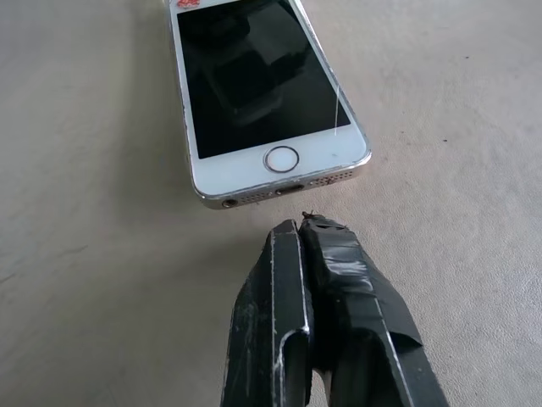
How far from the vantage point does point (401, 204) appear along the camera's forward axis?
11.5 centimetres

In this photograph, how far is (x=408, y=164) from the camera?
12.3 cm

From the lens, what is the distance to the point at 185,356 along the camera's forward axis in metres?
0.095

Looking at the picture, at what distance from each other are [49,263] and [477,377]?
0.445 feet

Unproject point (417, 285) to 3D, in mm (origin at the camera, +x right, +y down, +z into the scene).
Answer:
(47, 25, 103)

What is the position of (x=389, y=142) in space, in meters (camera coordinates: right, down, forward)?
(0.047, -0.023, 0.127)

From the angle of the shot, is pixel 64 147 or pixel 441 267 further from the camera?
pixel 64 147

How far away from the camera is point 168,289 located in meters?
0.105

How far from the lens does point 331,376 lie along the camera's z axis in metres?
0.062

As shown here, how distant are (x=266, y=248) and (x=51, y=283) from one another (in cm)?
8.0

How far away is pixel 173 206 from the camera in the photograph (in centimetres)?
11.9

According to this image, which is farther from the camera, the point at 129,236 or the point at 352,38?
the point at 352,38

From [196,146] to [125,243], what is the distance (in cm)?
4.1

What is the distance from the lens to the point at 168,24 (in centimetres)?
15.1

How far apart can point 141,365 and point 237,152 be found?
7.1 cm

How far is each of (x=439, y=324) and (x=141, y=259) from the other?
9.5 centimetres

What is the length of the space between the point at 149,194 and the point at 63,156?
42 millimetres

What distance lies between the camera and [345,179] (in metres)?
0.116

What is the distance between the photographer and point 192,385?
0.299 ft

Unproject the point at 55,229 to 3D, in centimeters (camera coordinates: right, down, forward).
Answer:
(-7.5, 0.9, 11.8)

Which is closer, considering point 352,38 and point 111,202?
point 111,202
